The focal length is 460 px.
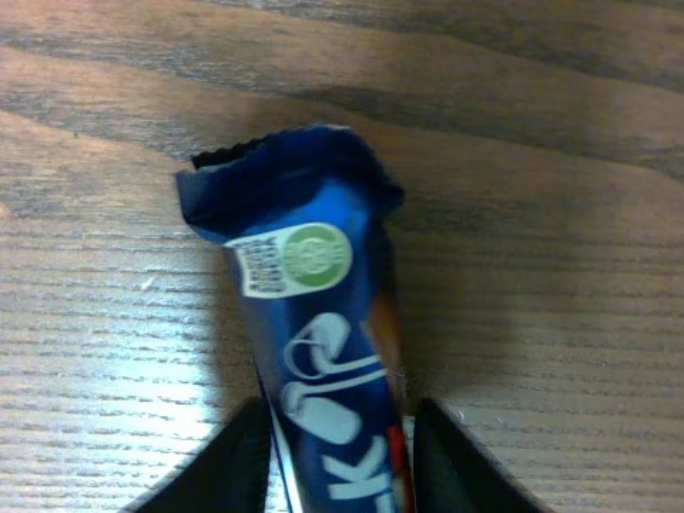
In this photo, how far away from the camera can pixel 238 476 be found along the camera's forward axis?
0.068 meters

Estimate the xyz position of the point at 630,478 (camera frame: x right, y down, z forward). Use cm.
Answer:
(6.7, 5.1, 10.6)

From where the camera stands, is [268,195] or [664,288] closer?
[268,195]

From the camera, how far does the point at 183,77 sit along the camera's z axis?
0.288 ft

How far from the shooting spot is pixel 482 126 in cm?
9.0

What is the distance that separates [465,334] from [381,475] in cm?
3.6

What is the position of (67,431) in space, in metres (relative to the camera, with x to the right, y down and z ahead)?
(-0.062, 0.040, 0.103)

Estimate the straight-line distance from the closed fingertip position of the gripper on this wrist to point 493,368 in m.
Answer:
0.036

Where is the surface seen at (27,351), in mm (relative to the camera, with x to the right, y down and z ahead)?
(-68, 21, 99)

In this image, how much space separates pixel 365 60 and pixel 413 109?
1.3 centimetres

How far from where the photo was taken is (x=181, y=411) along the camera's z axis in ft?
0.335

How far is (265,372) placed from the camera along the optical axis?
0.078 metres

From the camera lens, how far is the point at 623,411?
102 millimetres

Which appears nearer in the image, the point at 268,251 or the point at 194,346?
the point at 268,251

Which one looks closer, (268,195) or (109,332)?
(268,195)

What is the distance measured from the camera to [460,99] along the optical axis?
0.089 metres

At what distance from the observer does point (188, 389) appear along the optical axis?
10.1cm

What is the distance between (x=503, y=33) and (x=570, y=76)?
0.015m

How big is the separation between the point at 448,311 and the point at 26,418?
97 millimetres

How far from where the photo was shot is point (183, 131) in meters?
0.090

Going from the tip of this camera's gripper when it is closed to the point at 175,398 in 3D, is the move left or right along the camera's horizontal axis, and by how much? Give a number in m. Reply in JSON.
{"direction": "left", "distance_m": 0.035}

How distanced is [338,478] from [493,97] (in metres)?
0.074

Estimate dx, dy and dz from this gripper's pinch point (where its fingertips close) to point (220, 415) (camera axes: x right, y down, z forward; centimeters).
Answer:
(-2.5, 0.1, 0.7)

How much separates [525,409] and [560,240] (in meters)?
0.038
